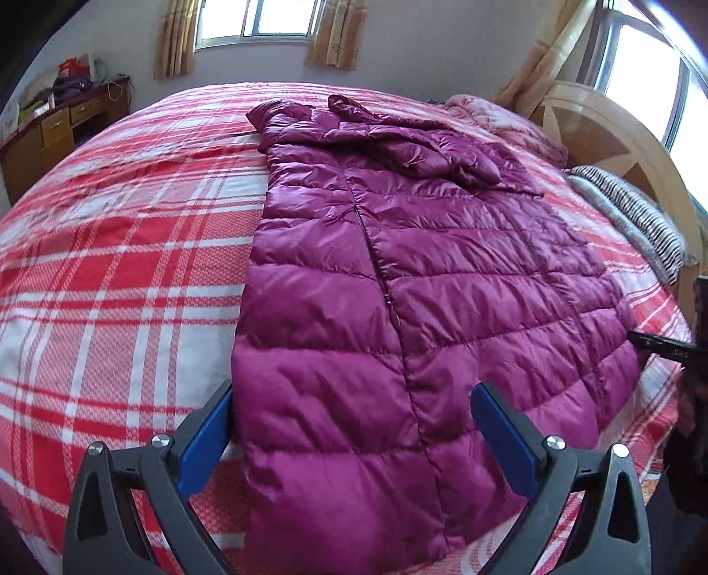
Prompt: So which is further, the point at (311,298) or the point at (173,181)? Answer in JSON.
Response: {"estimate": "point at (173,181)"}

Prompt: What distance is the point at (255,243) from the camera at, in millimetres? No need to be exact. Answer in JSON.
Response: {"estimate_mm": 137}

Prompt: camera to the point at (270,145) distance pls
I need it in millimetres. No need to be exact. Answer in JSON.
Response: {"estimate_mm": 232}

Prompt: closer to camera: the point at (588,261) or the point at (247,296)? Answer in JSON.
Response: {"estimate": "point at (247,296)"}

